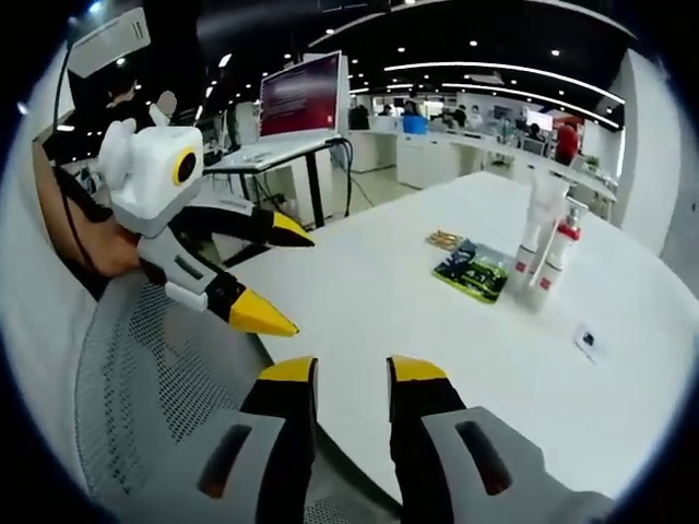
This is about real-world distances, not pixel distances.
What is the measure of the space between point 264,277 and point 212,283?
25.4 cm

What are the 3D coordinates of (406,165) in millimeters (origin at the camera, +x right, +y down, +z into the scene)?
(739, -1246, 2869)

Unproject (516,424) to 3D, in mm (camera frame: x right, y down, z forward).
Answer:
(170, 172, 145)

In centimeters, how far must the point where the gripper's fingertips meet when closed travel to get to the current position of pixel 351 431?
11.7

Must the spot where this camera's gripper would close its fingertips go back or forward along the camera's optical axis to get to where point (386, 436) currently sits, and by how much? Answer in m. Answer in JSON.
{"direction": "forward", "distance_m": 0.039}

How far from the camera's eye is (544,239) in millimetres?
237

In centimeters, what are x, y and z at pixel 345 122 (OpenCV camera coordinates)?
(-10.1, -226.4, 339.5)

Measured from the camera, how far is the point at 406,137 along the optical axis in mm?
2643

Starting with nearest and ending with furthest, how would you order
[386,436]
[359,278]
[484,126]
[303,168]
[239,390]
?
[386,436] → [239,390] → [359,278] → [303,168] → [484,126]

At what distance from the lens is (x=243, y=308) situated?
0.13 m

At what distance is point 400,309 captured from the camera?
0.30 m

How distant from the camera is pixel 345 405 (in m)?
0.20

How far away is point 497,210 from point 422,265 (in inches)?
16.06

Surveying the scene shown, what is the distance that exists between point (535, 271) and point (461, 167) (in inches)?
113.19

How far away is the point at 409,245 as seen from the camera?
0.43m

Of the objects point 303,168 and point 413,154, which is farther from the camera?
point 413,154

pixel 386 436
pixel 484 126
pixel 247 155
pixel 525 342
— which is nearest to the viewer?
pixel 386 436

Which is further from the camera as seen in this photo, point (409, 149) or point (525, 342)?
point (409, 149)

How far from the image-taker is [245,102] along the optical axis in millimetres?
4012

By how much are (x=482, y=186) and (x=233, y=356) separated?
0.94 metres

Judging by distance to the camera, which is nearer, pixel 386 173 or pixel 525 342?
pixel 525 342

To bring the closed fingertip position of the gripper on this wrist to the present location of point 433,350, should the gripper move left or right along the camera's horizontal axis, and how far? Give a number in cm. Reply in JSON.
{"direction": "right", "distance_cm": 8.3}

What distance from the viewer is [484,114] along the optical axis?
13.024 ft

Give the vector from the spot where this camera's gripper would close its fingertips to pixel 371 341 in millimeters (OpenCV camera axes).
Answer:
(13, 43, 134)

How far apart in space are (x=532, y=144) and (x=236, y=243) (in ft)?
14.23

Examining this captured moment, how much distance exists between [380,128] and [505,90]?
3678 millimetres

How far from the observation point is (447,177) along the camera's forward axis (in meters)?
2.57
